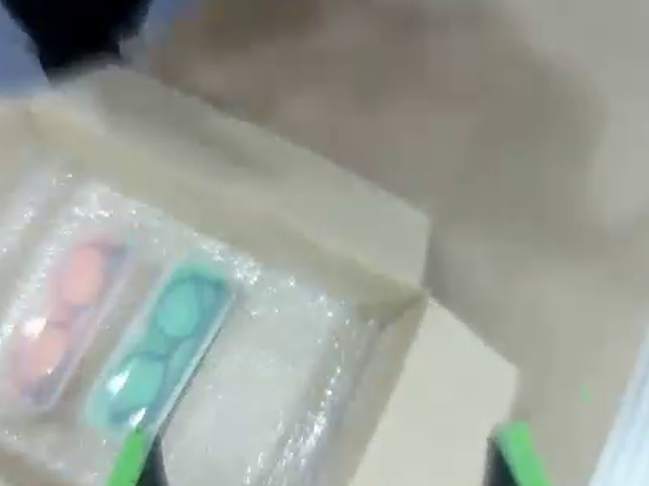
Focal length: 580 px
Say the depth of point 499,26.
roughly 0.643 metres

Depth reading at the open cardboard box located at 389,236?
roughly 0.474 metres

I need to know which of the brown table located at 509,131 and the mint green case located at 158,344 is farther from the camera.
the brown table

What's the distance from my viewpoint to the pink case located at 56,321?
roughly 0.448 metres

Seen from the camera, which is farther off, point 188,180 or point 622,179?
point 622,179

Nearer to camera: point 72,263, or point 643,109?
point 72,263

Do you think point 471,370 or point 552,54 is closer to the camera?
point 471,370

